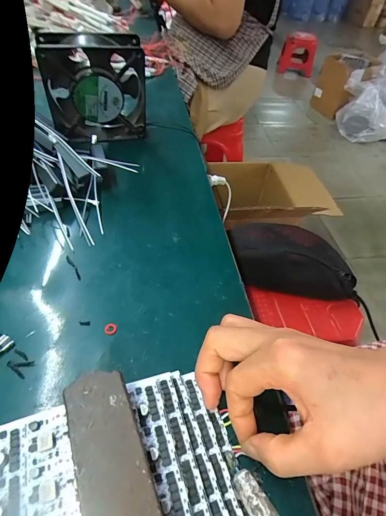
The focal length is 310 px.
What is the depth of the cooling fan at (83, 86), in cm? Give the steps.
Edges: (38, 70), (145, 70)
Real span ≈ 13.4 cm
Apparent span = 145 - 38 = 107 px
Distance = focal length · real span / apparent span = 310 · 13.4 / 107 = 38.8 cm
